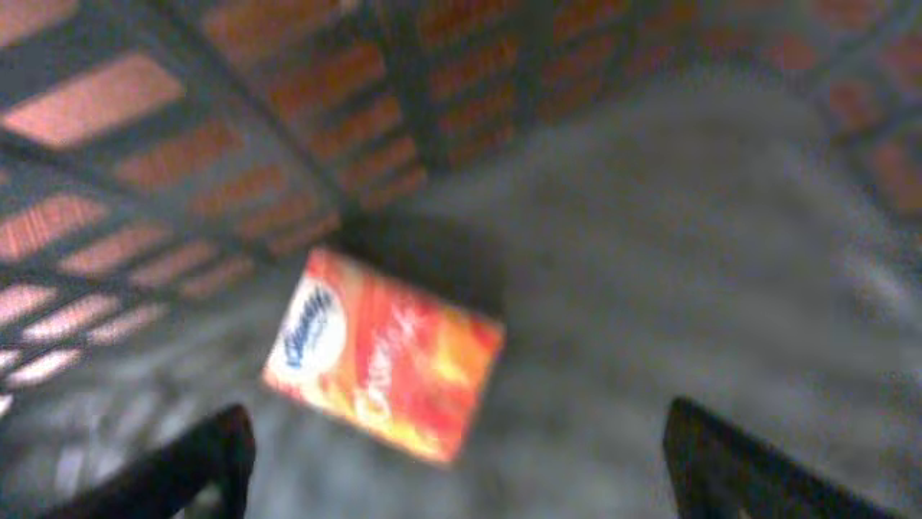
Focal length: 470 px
(1) What does the small orange packet measure lengthwise? Use millimetres. Digits only.
Solution: 74
(2) How broad is the small orange packet? Use millimetres. Digits only.
Solution: 52
(3) For this image, determine the depth of the small orange packet. Use millimetres. Digits only.
Solution: 161
